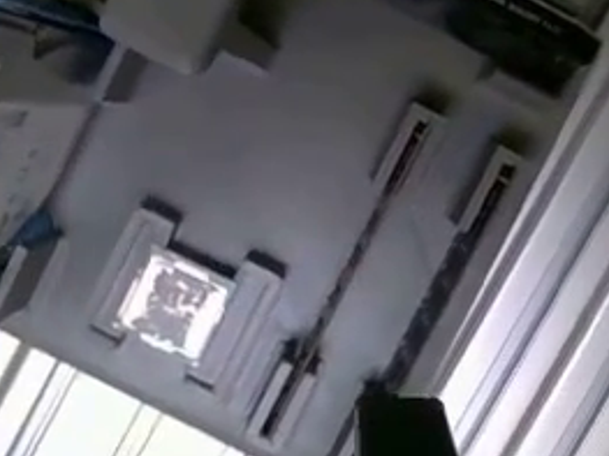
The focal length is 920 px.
Depth estimate for pixel (121, 126), please. Report lengths in cm. Round it. Answer: 37
How far away does pixel (306, 232) sit from the point where this was shot? Report lengths in cm. Round it. Answer: 37
How far is pixel (329, 352) located from pixel (378, 218)? Report lengths in cm. Round it. Answer: 6
Along the viewing direction, how far away is pixel (329, 352)? Report lengths in cm. Round it. Answer: 38
Estimate the true distance between pixel (297, 253) and pixel (109, 278). Report lengths in cm. Round it. Answer: 7
how far away is pixel (547, 123) from pixel (121, 126)
Report lengths in cm. Round it. Answer: 17
How far from the camera would you say pixel (547, 123) is? Report lengths in cm. Round it. Answer: 36
